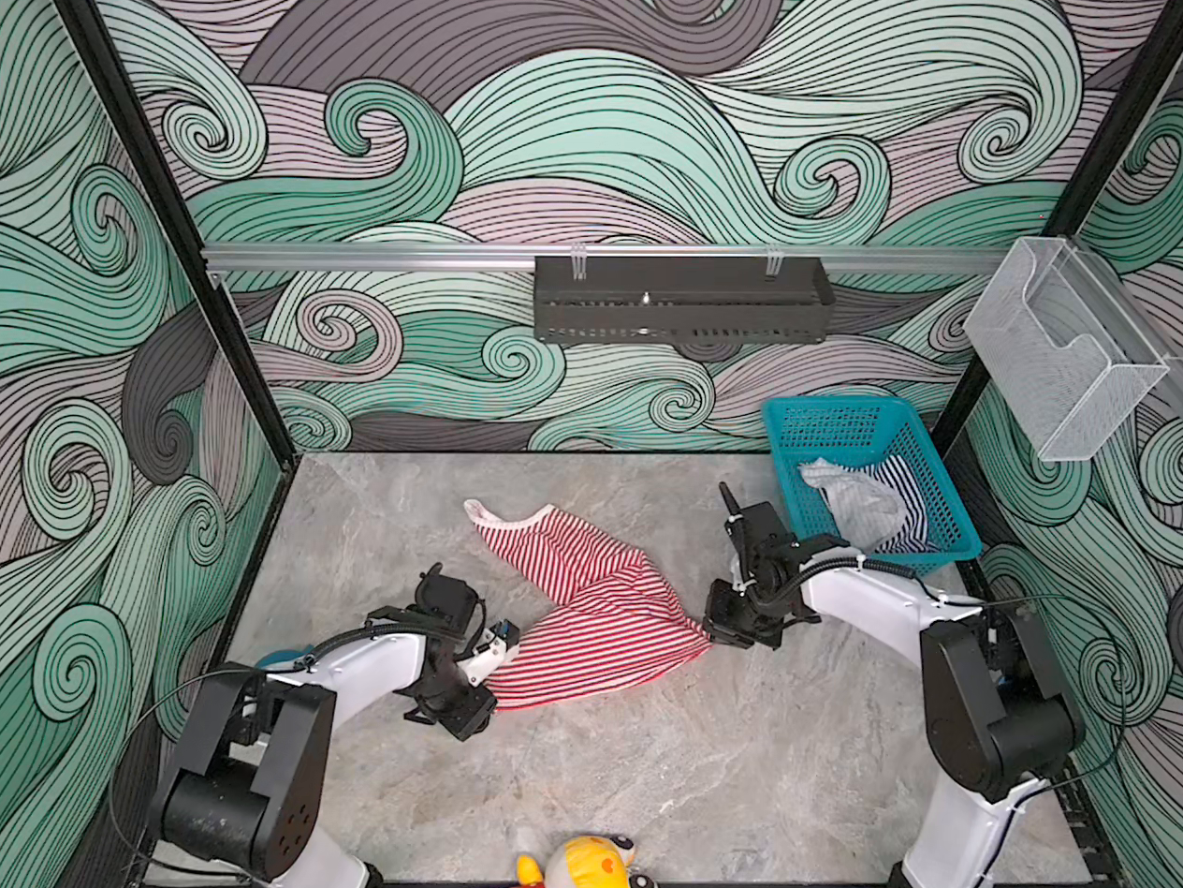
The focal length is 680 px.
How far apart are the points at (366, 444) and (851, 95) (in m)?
0.934
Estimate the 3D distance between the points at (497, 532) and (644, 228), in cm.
50.7
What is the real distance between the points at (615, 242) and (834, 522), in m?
0.568
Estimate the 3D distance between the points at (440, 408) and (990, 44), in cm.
91.7
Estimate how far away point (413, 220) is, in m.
0.949
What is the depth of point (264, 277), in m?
1.008
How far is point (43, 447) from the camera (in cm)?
71.6
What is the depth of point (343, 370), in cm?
114.5
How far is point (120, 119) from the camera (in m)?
0.815
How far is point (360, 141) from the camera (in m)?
0.863
